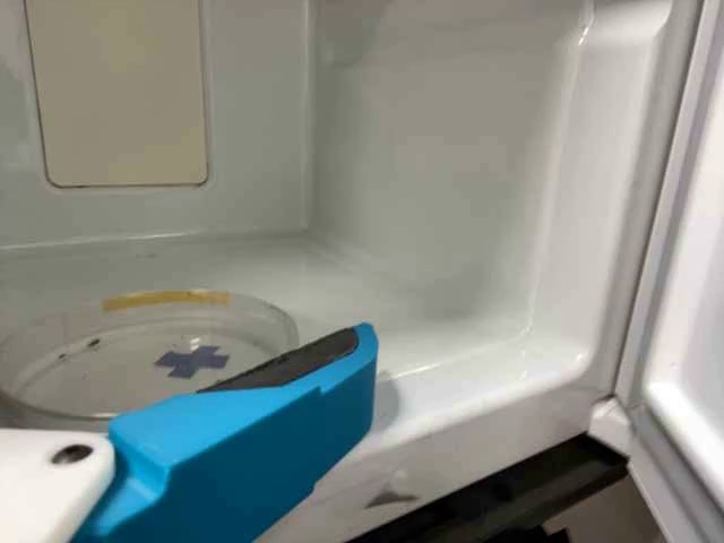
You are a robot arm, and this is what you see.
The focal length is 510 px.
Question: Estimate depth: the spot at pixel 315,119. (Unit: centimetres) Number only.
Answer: 36.9

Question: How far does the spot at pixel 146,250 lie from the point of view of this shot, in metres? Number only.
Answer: 0.334

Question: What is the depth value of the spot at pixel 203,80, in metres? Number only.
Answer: 0.331

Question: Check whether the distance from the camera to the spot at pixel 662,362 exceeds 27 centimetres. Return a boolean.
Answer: false

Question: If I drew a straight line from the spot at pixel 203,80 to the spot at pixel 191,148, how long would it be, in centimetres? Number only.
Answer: 4.4

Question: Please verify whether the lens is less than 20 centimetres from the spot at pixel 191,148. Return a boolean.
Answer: false

